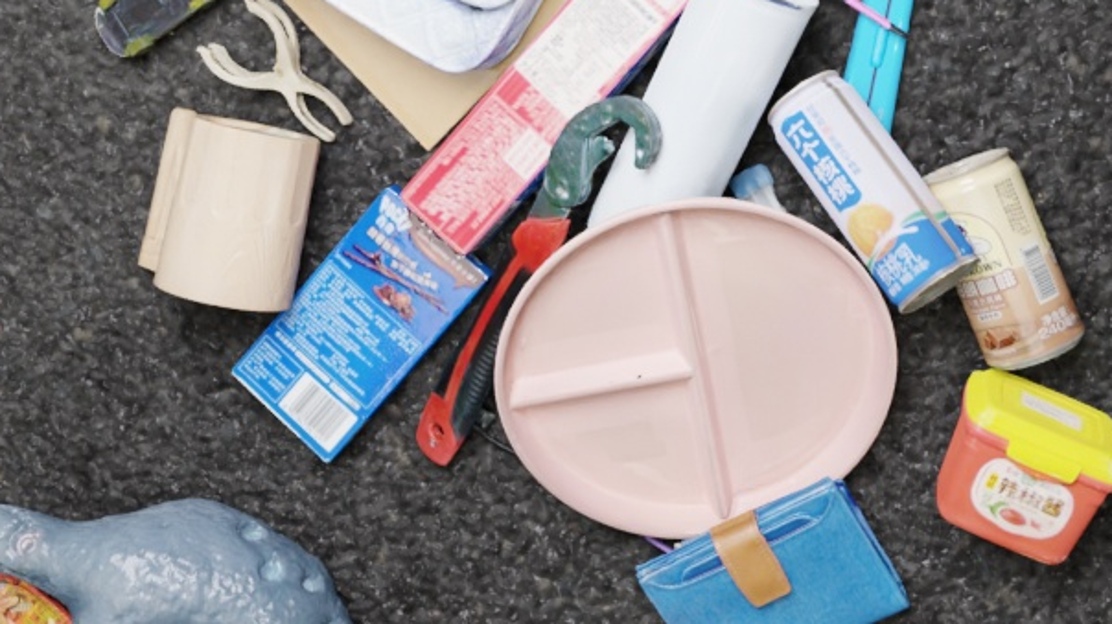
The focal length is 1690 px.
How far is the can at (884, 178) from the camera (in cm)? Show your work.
Endpoints: (799, 83), (945, 292)
Physical size ≈ 14.3 cm
Size in pixels = √((945 - 799)² + (292 - 83)²) = 255 px
Distance = focal length × physical size / size in pixels = 1690 × 14.3 / 255 = 94.8 cm
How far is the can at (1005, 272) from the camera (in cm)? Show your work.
Endpoints: (961, 159), (1042, 364)
Physical size ≈ 12.5 cm
Size in pixels = √((1042 - 961)² + (364 - 159)²) = 220 px
Distance = focal length × physical size / size in pixels = 1690 × 12.5 / 220 = 96.0 cm
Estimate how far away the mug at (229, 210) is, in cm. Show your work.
Endpoints: (245, 120), (207, 305)
Physical size ≈ 11.5 cm
Size in pixels = √((245 - 207)² + (305 - 120)²) = 189 px
Distance = focal length × physical size / size in pixels = 1690 × 11.5 / 189 = 102.8 cm
